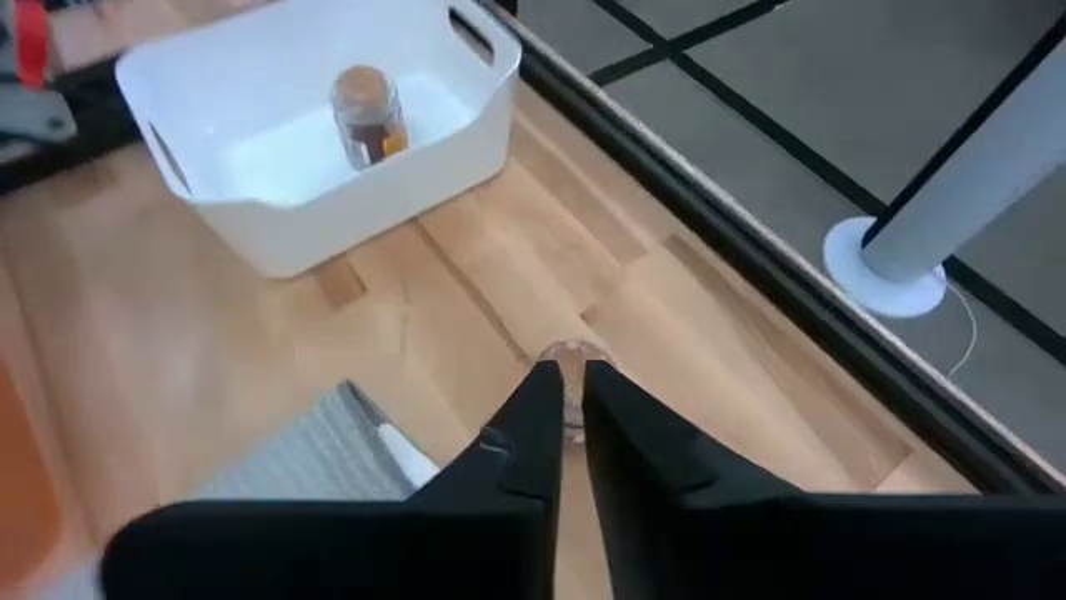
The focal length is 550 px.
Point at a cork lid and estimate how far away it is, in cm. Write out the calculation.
Location: (363, 90)
Opposite edges: (335, 86), (390, 86)
Apparent span = 390 − 335 = 55 px
Actual span ≈ 3.1 cm
Depth = focal length × actual span ÷ apparent span = 550 × 3.1 ÷ 55 = 31.0 cm
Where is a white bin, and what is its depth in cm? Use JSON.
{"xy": [227, 84], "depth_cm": 33.4}
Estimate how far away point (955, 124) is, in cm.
167.1
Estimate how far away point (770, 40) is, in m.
1.88
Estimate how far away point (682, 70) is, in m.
1.78
